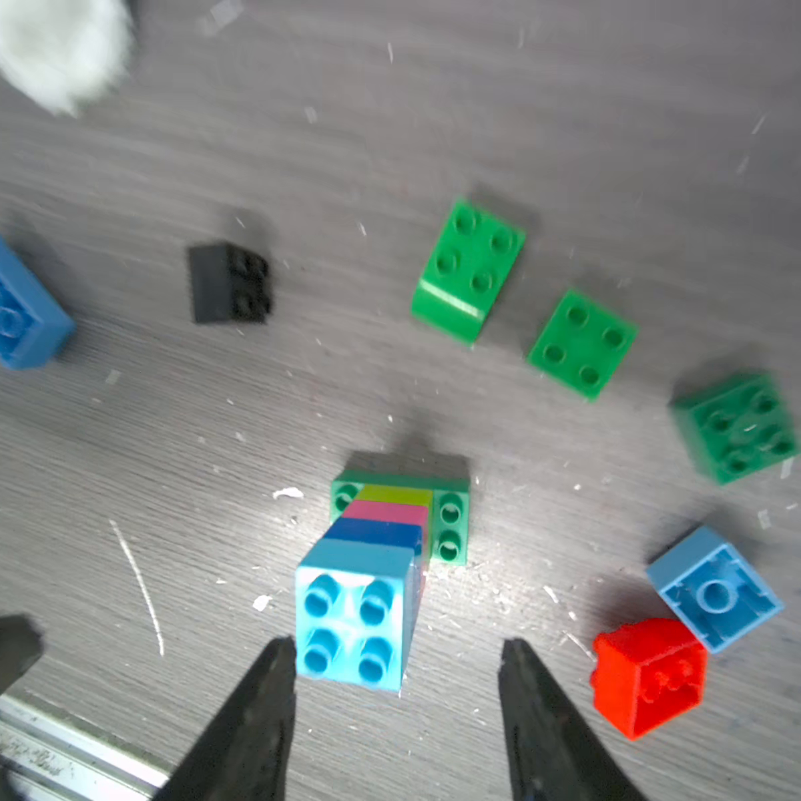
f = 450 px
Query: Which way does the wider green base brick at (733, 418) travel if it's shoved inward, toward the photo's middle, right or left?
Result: left
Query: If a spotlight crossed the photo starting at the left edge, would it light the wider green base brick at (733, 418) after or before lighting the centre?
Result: after
